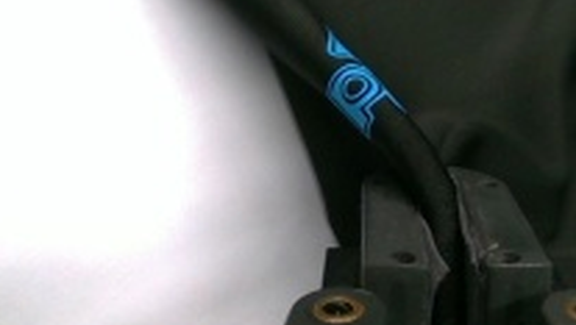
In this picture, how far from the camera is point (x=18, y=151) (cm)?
13.4 cm
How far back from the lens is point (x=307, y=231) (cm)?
13.1 cm
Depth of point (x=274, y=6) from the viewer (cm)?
12.8 cm
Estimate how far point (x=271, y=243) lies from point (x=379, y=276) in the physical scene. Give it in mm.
51 mm
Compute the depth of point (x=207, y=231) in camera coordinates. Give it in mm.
129 mm
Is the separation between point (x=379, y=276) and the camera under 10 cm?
yes
